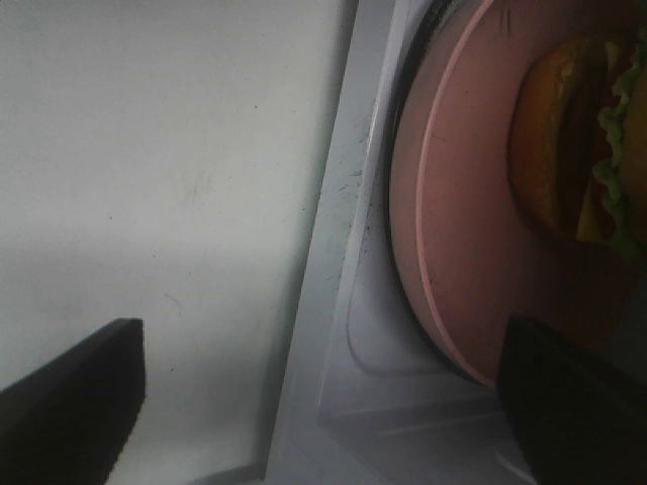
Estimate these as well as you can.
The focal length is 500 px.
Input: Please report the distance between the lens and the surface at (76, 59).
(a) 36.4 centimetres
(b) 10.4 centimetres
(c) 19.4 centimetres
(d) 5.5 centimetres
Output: (c)
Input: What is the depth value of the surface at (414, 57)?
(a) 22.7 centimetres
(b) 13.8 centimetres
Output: (a)
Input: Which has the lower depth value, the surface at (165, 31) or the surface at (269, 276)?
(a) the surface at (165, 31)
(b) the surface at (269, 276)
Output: (a)
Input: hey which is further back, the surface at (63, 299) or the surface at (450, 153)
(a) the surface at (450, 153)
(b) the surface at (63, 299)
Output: (a)
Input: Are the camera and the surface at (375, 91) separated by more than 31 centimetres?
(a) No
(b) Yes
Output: (a)
